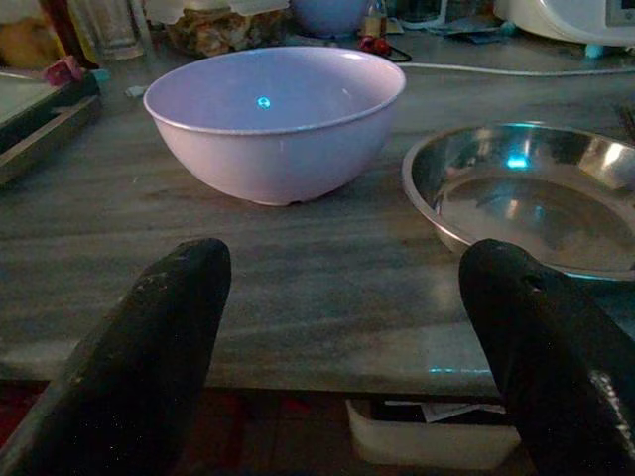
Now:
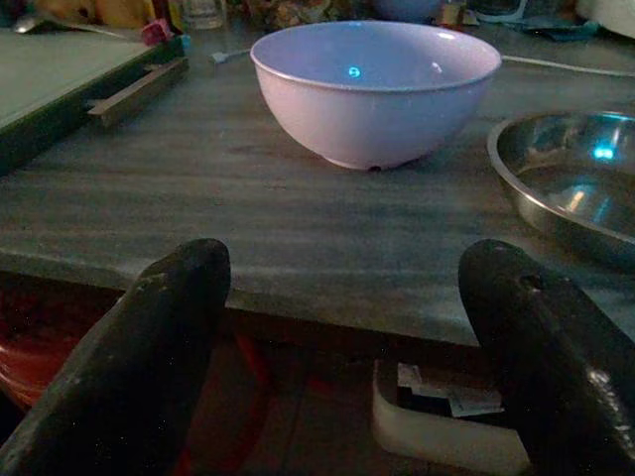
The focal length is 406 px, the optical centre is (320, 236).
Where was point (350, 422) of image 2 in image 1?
[329, 439]
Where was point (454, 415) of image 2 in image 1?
[428, 420]
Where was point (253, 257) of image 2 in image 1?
hidden
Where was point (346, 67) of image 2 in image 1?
[255, 99]
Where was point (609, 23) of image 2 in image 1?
[523, 23]
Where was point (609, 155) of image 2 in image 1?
[523, 163]
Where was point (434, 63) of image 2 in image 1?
[343, 90]
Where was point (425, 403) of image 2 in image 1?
[397, 412]
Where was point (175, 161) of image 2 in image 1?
[80, 217]
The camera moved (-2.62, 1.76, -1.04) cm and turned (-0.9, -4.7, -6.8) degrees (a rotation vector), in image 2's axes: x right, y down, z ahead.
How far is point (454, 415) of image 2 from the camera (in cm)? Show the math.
Match in image 1: (428, 420)
Lens distortion: small
Corrected for the turn = (428, 420) rotated by (0.9, 4.7, 6.8) degrees = (441, 430)
Parallax in y = 430 − 415 = 15 px
Pixels from centre = 430 − 236 = 194 px
Depth = (focal length × move down − pixels from centre × move ahead) / parallax = (406 × 1.76 − 194 × (-1.04)) / 15 = (714.56 − (-201.76)) / 15 = 916.32 / 15 = 61.1 cm
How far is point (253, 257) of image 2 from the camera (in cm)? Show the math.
Match in image 1: hidden, so can't triangulate
Depth by eye ≈ 18.7 cm
